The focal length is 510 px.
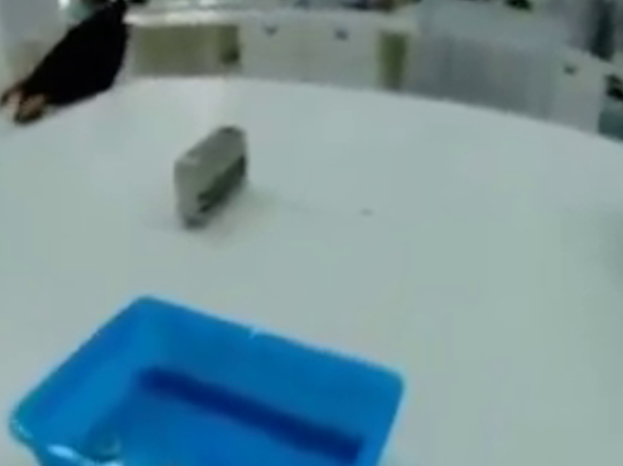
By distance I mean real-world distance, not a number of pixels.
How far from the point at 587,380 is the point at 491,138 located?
53.1cm

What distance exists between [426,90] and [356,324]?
122.9cm

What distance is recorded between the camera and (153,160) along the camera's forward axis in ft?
2.146

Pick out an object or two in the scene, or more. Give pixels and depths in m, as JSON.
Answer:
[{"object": "container", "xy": [211, 450], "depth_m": 0.265}]

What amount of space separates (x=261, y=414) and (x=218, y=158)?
28.7 cm

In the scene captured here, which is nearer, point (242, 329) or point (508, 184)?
point (242, 329)

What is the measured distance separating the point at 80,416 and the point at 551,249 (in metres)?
0.455

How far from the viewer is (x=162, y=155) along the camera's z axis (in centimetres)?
66.8

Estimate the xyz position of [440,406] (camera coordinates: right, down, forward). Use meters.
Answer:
(0.086, 0.106, 0.308)

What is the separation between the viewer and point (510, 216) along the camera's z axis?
1.810ft

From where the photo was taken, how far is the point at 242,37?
2.474 meters

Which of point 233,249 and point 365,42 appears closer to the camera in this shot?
point 233,249

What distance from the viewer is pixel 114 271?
421 millimetres

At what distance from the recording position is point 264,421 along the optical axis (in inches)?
11.17

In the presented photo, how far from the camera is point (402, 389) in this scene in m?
0.247

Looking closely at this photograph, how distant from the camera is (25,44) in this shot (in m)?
2.958

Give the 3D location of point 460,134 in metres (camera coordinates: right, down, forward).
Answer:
(0.243, -0.159, 0.795)

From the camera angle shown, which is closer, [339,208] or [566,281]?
[566,281]
